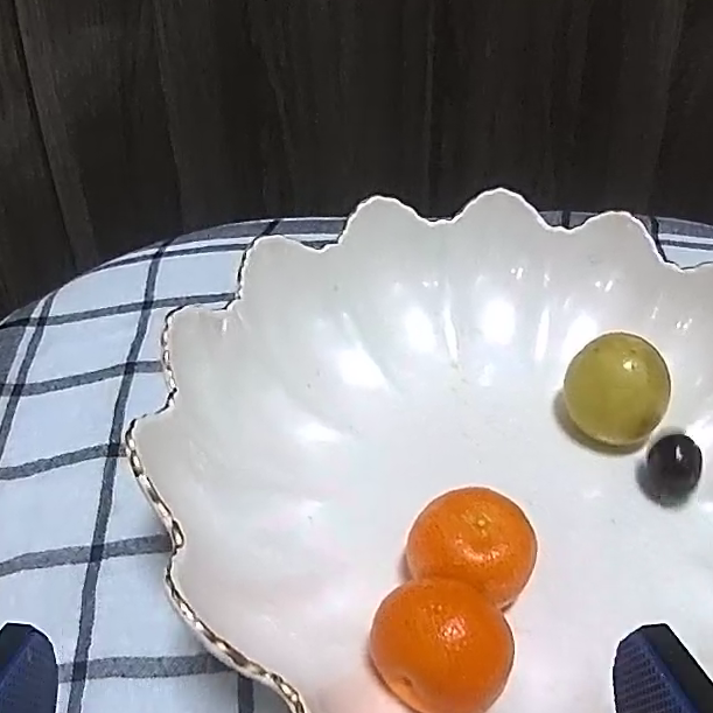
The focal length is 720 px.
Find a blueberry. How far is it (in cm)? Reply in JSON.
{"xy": [677, 455], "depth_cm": 26.8}
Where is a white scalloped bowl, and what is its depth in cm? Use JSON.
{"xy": [378, 371], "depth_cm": 32.5}
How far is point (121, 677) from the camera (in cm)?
23.5
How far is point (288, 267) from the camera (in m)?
0.307
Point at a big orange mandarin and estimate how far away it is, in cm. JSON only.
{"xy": [437, 635], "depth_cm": 19.7}
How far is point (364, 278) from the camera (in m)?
0.324
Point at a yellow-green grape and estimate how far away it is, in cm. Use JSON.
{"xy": [619, 388], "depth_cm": 27.7}
